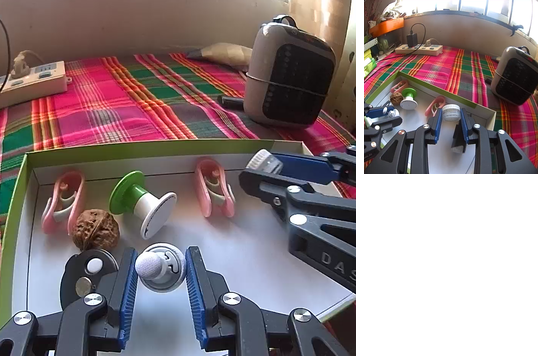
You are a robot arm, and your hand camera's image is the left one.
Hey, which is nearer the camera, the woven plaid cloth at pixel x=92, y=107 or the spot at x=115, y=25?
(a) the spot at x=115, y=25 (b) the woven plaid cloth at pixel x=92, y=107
(b)

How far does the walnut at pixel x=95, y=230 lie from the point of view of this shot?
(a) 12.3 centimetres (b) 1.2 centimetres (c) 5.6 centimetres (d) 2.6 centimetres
(a)

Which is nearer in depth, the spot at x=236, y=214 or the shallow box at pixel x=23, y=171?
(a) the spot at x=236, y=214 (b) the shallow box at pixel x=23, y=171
(b)

